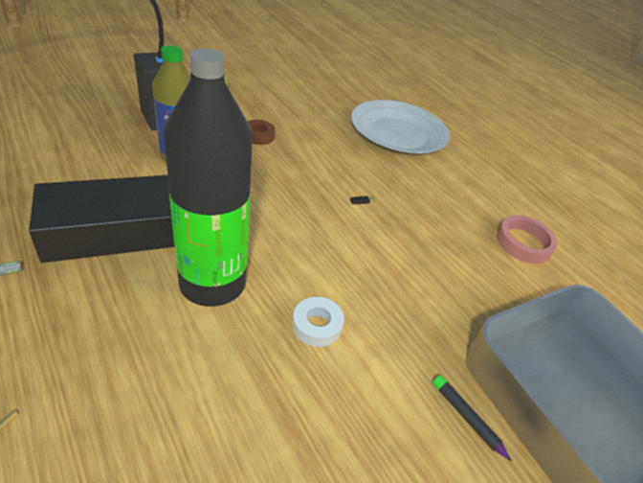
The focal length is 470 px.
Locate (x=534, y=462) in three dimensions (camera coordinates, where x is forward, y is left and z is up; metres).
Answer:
(0.523, -0.241, -0.250)

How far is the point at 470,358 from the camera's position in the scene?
0.597 meters

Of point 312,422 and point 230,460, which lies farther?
point 312,422

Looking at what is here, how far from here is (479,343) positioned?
0.574 m

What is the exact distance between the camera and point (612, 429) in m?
0.561

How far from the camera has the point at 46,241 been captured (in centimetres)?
61.8

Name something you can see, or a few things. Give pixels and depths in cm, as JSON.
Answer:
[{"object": "bin", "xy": [597, 394], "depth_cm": 59.6}, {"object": "plate", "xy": [400, 126], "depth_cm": 103.8}]

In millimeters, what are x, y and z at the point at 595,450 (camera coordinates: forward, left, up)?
(539, -323, -246)

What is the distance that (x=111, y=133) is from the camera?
34.27 inches

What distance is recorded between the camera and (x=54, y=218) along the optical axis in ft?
2.036

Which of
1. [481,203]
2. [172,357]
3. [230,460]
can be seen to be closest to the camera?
[230,460]

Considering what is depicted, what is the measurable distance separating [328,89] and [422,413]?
0.811 metres

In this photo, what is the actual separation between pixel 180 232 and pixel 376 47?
104.1 centimetres

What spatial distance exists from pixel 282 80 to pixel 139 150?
0.420m

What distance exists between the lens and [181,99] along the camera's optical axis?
18.28 inches

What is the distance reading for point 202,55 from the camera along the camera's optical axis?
1.450 ft

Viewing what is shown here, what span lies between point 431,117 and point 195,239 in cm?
70.2
